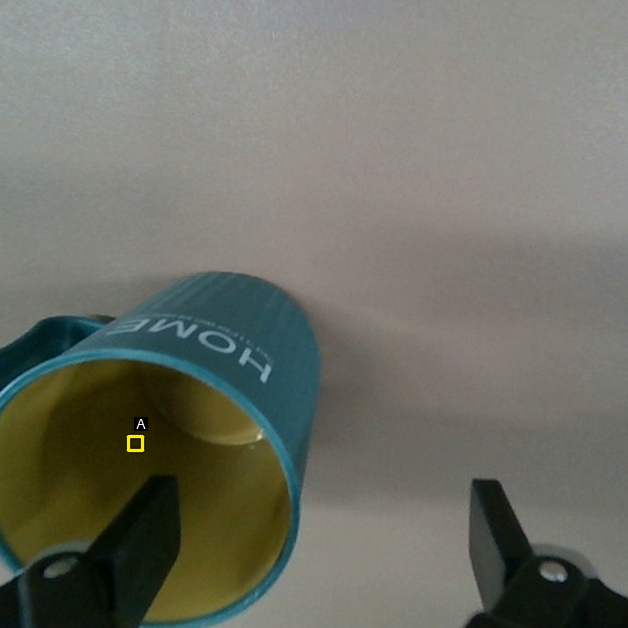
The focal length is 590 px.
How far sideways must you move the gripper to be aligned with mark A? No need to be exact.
left 8 centimetres
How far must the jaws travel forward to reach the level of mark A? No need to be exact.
6 centimetres
